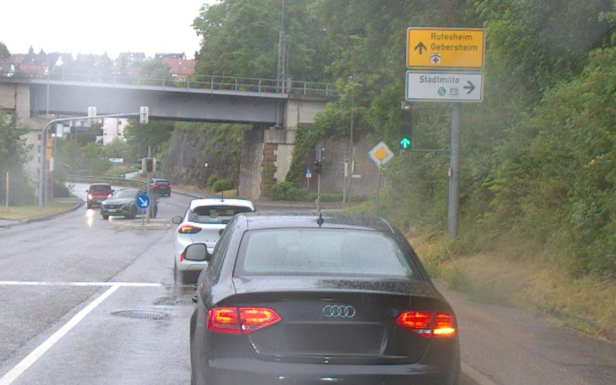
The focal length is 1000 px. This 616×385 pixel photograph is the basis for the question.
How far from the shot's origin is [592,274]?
14.3 m

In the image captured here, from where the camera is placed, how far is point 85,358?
914 cm

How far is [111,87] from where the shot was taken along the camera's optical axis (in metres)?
76.3

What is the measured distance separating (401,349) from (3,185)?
5961cm

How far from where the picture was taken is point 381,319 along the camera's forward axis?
5836 mm

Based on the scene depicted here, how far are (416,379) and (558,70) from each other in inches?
620

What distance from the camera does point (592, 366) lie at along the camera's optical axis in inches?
360

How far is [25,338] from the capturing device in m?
10.3

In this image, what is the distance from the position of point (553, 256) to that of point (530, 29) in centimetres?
546

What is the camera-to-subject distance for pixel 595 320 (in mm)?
11828

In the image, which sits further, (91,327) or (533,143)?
(533,143)

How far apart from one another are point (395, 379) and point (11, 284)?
12175mm

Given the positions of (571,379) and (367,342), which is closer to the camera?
(367,342)

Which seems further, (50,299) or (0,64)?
(0,64)

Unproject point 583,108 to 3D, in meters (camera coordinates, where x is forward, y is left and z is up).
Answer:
(17.65, -4.77, 1.38)

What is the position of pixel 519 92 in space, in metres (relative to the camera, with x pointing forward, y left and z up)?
(21.78, -4.53, 2.05)

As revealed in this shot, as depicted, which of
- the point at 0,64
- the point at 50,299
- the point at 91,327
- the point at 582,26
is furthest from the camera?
the point at 0,64

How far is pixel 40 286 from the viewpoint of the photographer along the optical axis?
1620 cm

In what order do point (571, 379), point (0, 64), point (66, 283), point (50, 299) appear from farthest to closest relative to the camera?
point (0, 64), point (66, 283), point (50, 299), point (571, 379)

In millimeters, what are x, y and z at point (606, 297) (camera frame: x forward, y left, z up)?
(12799, -3736, -1258)

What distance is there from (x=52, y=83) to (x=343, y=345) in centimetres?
7200

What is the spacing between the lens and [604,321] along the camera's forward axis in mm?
11778

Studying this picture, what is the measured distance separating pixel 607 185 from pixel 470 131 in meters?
8.24
